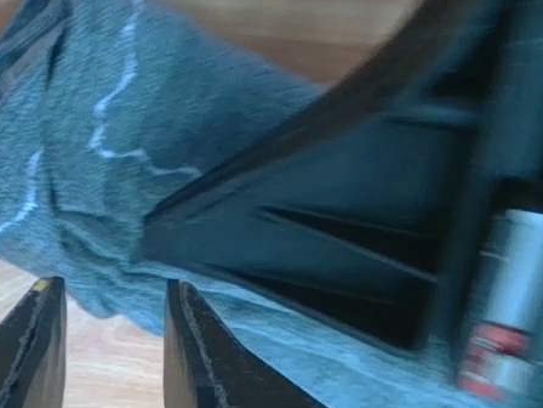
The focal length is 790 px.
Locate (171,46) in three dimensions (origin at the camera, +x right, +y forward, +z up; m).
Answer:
(-0.028, 0.218, 0.044)

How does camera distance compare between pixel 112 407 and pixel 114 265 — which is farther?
pixel 112 407

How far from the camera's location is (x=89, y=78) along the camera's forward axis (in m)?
0.208

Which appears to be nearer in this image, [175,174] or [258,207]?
[258,207]

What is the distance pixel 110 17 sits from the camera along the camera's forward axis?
8.14 inches

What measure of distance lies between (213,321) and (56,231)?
0.349ft

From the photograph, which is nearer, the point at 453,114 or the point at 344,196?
the point at 453,114

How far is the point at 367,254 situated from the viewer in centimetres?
19.6

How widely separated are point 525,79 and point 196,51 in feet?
0.303

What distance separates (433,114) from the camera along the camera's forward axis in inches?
6.90

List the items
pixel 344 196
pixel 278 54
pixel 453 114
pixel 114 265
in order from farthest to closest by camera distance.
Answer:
pixel 278 54
pixel 114 265
pixel 344 196
pixel 453 114

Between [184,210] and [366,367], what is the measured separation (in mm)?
80

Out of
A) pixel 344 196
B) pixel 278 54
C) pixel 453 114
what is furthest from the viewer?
pixel 278 54

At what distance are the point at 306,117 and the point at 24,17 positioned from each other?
8.1cm

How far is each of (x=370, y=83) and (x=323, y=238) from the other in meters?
0.039

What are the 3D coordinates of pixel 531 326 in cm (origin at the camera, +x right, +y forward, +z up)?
(5.4, 18.3, -2.6)

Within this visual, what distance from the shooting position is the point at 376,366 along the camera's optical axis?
24.8 cm

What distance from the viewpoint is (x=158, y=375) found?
275 mm

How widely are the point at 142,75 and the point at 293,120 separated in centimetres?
4.5

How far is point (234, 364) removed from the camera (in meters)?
0.103

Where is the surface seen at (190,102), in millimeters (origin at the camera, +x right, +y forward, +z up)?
(-24, 227, 29)

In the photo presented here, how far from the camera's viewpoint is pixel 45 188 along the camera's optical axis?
210mm

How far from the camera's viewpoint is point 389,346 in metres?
0.200
